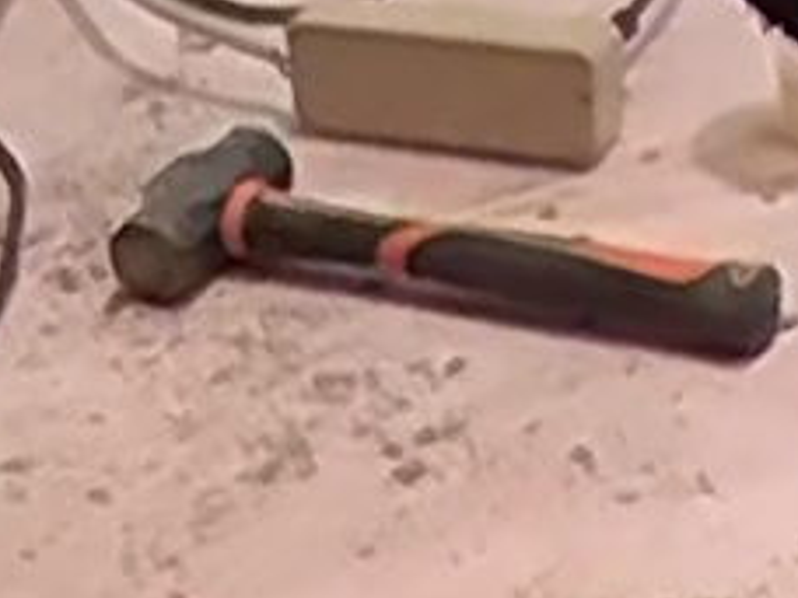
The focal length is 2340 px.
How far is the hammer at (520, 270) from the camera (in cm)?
98.2
